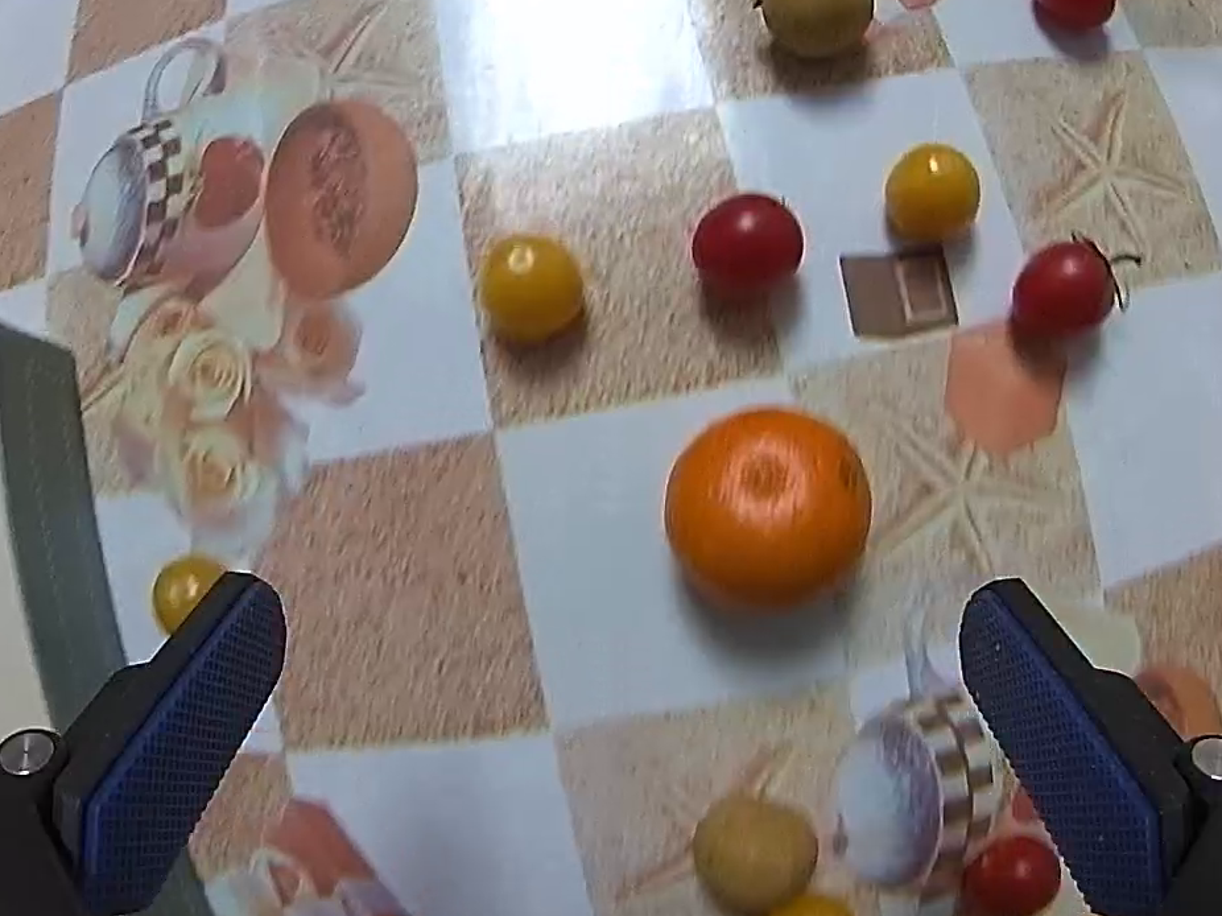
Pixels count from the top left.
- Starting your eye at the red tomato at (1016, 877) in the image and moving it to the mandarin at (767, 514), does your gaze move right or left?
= left
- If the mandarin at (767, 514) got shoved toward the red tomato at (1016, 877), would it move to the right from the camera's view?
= yes
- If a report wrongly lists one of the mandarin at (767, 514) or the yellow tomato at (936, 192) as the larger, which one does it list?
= the yellow tomato
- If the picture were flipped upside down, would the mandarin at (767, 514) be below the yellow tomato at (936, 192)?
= no
